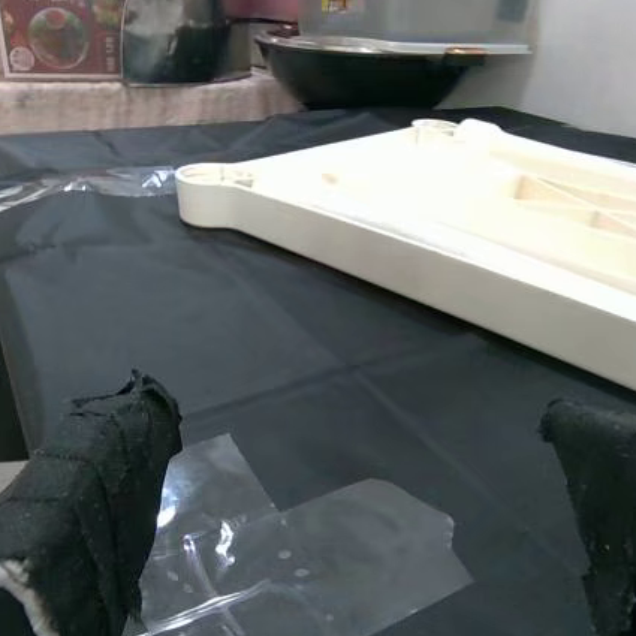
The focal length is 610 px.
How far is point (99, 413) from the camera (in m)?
0.083
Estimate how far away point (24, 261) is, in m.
0.376
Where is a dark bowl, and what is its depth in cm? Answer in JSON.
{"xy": [307, 72], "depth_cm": 83.5}
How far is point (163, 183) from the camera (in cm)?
51.2
